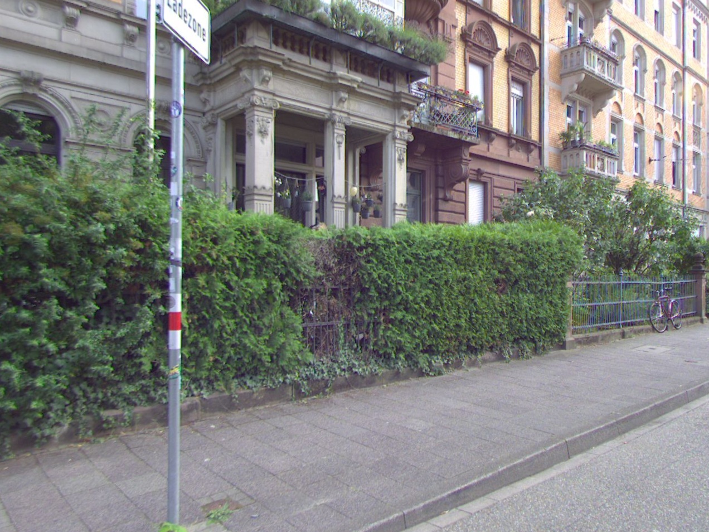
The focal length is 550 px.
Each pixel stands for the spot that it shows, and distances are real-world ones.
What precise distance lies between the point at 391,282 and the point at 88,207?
137 inches

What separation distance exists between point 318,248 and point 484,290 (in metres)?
2.93

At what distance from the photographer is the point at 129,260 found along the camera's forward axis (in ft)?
15.8

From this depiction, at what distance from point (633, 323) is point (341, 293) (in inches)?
313

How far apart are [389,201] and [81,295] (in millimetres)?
8507

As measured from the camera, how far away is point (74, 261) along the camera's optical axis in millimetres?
4656

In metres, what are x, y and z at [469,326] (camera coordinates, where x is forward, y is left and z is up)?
(7.88, -1.67, -0.84)

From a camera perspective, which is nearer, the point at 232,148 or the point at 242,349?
the point at 242,349

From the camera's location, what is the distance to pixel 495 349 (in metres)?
8.33

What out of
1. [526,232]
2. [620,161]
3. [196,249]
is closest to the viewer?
[196,249]

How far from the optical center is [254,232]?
5689 millimetres

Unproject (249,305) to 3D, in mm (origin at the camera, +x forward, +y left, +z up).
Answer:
(5753, 1061, -393)

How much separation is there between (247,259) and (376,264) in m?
1.76

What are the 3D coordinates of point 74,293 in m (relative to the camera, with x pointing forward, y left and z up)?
(4.65, 2.22, -0.21)

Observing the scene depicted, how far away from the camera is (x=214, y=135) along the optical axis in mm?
11653

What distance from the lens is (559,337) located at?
9364 millimetres

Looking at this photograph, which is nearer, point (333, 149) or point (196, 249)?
point (196, 249)

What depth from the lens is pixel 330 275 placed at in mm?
6520

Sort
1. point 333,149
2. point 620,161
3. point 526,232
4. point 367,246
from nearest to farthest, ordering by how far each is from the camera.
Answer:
1. point 367,246
2. point 526,232
3. point 333,149
4. point 620,161

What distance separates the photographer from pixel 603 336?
1053 cm

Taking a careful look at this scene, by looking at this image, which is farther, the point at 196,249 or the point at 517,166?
the point at 517,166

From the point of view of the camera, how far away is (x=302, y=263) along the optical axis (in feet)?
19.8

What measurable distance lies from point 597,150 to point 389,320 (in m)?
16.9
